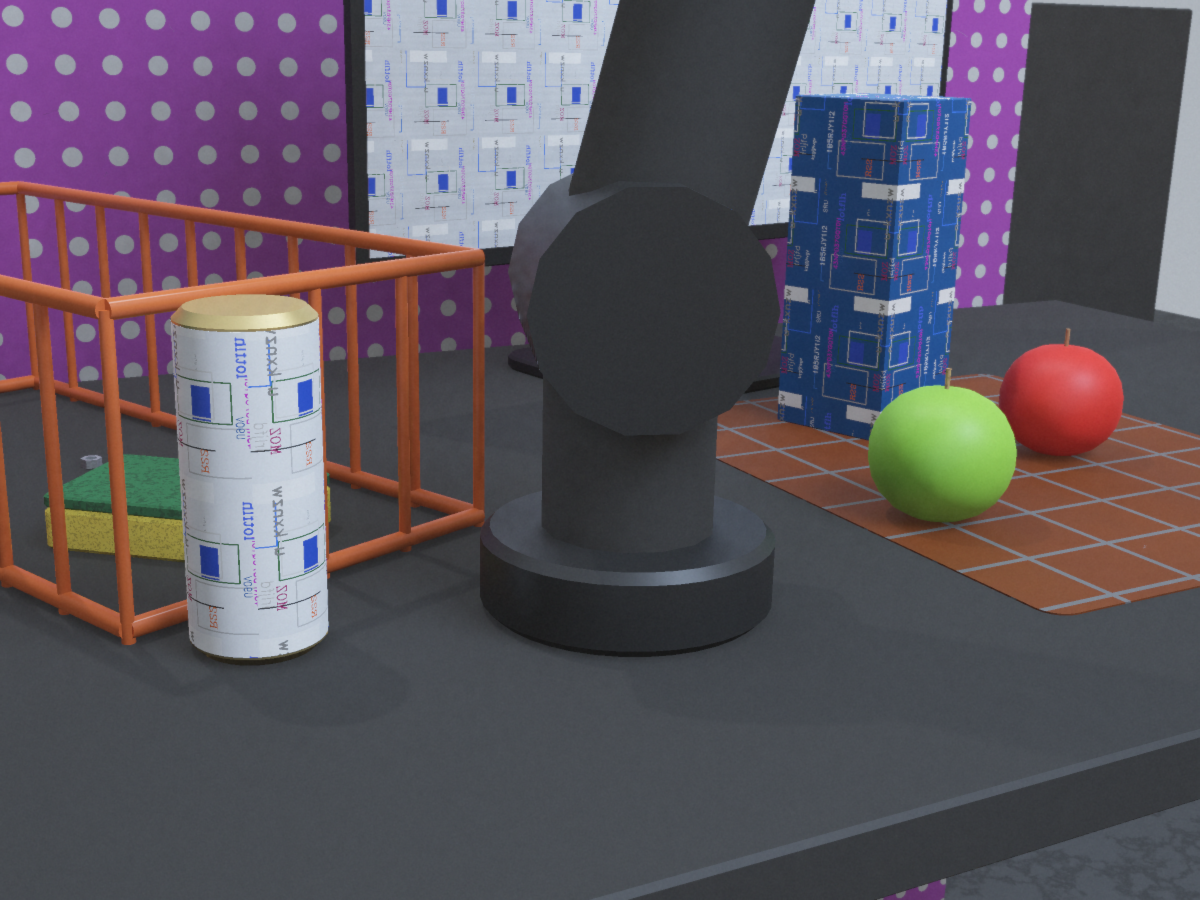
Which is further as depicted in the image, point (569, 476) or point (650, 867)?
point (569, 476)

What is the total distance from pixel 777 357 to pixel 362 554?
486 millimetres

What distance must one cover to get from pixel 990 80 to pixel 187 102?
29.89 inches

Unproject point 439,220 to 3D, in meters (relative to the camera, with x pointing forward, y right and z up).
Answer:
(0.900, -0.099, 0.142)

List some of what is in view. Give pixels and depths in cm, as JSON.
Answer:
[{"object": "nut", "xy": [91, 462], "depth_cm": 79.0}, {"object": "box", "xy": [870, 254], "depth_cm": 85.4}]

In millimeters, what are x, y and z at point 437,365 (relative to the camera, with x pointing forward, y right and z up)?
(1058, -118, 61)

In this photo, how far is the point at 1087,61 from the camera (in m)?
2.767

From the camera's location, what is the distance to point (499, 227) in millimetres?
930

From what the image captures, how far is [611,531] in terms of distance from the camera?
0.577m

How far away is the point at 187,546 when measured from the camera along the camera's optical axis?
546mm

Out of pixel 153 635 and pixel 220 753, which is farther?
pixel 153 635

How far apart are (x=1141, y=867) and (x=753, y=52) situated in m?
1.773

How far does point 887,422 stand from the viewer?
0.719 m

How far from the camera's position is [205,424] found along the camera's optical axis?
0.524 m

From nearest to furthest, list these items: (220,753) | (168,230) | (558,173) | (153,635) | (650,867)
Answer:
(650,867)
(220,753)
(153,635)
(558,173)
(168,230)

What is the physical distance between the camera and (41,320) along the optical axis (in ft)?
1.844

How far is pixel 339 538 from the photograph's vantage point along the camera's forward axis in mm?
692

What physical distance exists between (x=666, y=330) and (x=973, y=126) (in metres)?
0.958
